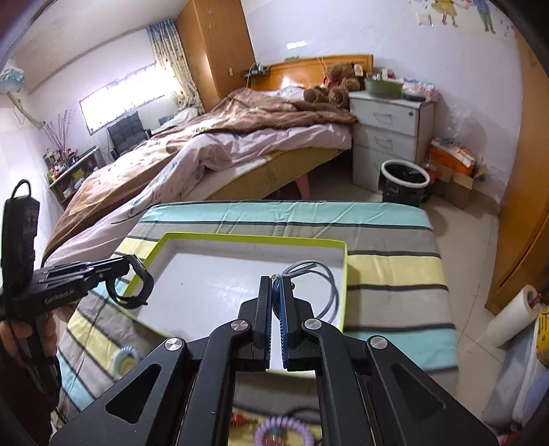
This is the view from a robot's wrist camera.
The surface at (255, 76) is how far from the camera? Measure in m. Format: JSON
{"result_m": 1.852}
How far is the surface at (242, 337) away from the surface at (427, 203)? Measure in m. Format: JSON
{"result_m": 1.317}
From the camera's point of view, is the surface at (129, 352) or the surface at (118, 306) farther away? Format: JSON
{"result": "surface at (118, 306)"}
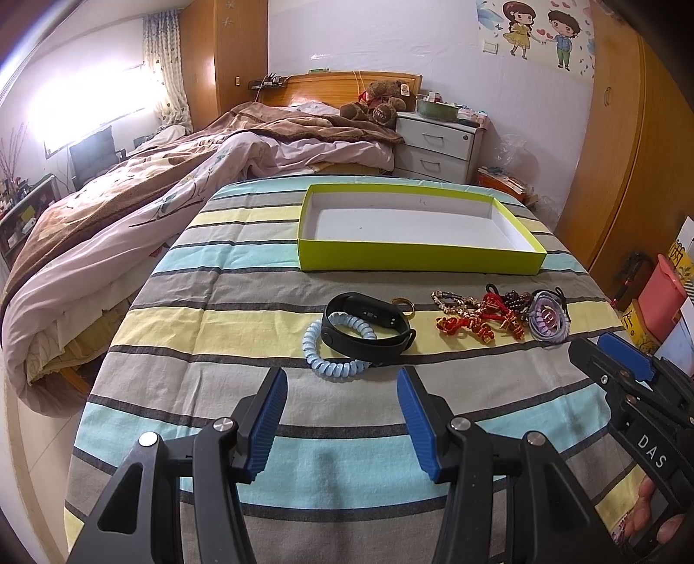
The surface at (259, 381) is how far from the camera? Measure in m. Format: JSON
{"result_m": 0.167}
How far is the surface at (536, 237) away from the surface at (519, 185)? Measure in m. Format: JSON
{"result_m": 1.256}
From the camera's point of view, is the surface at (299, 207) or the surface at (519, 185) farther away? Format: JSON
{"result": "surface at (519, 185)"}
